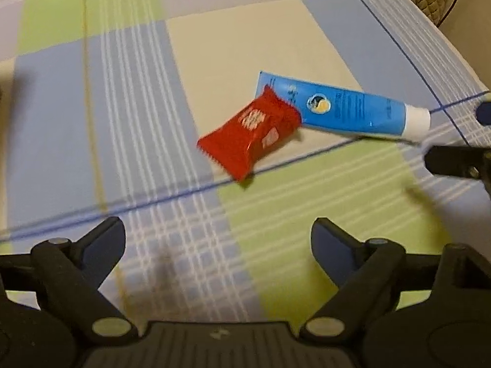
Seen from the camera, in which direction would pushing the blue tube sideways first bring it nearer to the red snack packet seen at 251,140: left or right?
left

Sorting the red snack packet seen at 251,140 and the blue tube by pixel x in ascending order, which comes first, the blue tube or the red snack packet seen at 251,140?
the red snack packet

